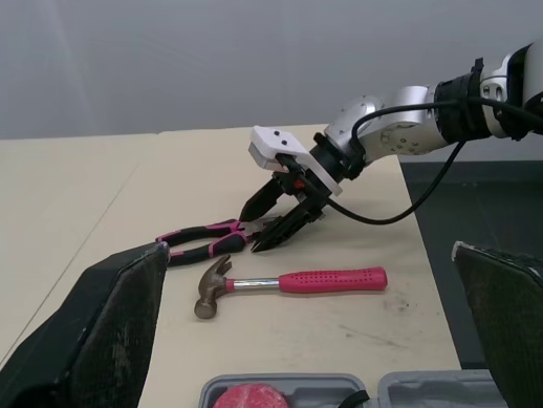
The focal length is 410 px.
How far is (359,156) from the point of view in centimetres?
40.8

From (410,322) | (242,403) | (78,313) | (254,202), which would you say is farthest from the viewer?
(254,202)

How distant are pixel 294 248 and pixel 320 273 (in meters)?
0.06

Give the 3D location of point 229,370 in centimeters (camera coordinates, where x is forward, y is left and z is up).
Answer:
(33.0, 3.4, -13.6)

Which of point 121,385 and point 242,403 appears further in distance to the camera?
point 242,403

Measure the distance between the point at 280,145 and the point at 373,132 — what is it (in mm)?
88

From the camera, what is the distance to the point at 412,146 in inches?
15.01

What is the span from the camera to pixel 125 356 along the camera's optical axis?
0.07m

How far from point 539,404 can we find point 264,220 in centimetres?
39.6

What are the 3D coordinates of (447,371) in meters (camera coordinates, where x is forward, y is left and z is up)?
(0.287, -0.126, -0.120)

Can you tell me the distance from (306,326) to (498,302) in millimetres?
288

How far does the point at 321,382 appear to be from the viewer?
29.6 cm

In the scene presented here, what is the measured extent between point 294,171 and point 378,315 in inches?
5.92

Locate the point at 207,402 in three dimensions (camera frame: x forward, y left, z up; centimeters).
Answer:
(29.2, 4.6, -14.3)

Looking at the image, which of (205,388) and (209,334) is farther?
(209,334)

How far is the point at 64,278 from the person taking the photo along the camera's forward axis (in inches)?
17.55

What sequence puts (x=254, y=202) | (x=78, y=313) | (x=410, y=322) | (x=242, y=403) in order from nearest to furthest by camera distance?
(x=78, y=313)
(x=242, y=403)
(x=410, y=322)
(x=254, y=202)

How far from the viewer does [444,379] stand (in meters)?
0.28

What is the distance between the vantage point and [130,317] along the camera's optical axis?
0.243 feet

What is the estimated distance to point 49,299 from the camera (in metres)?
0.42

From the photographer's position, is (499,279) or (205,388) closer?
(499,279)

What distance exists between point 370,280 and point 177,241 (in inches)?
8.41

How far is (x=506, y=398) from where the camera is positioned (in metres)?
0.08
